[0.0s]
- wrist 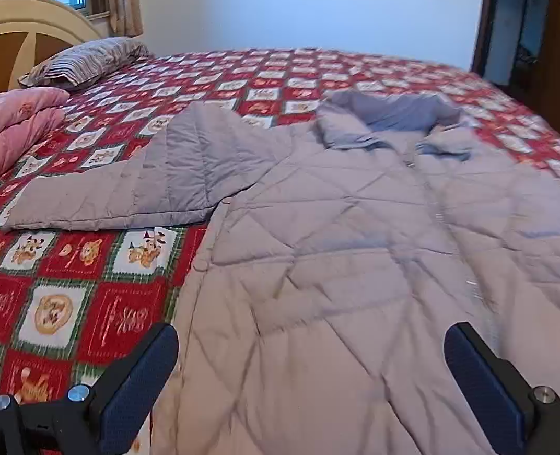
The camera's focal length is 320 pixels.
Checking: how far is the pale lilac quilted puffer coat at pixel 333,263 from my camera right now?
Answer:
approx. 27.3 centimeters
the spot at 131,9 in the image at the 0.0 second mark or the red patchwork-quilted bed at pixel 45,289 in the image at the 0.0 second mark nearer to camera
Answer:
the red patchwork-quilted bed at pixel 45,289 in the image at the 0.0 second mark
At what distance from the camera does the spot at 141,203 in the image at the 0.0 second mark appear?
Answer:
approx. 36.2 centimeters
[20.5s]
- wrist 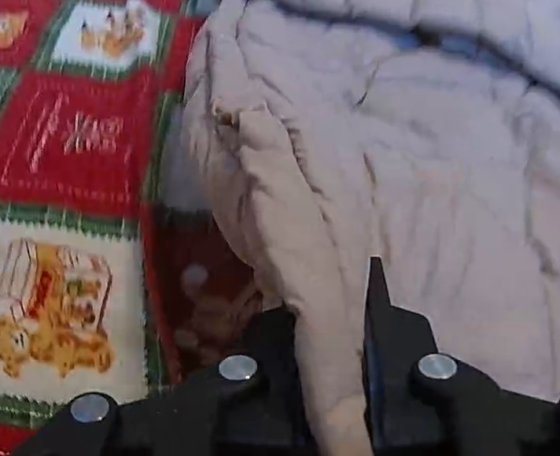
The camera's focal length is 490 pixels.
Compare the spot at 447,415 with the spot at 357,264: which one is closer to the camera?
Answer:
the spot at 447,415
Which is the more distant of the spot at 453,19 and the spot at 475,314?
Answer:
the spot at 453,19
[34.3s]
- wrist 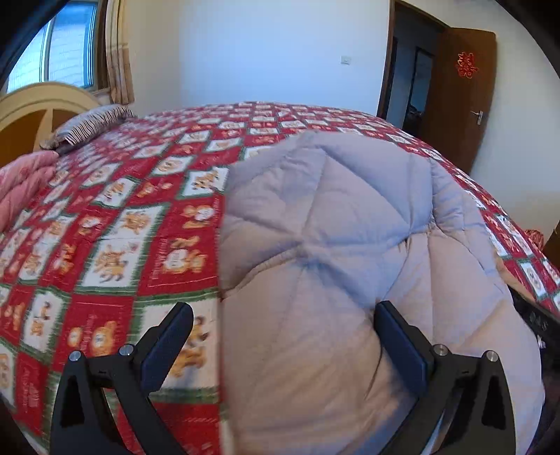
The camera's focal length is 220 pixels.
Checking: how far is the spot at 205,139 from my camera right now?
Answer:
approx. 48.7 centimeters
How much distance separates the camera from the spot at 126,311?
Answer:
approx. 15.3 centimeters
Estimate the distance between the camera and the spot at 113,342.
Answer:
approx. 12.9 centimeters
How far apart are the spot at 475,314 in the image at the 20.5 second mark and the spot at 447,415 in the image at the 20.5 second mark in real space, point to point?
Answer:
approx. 9.7 centimeters
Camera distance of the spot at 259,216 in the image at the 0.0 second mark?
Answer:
approx. 33.2 centimeters
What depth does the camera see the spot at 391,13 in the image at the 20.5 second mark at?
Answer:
approx. 24.5 centimeters
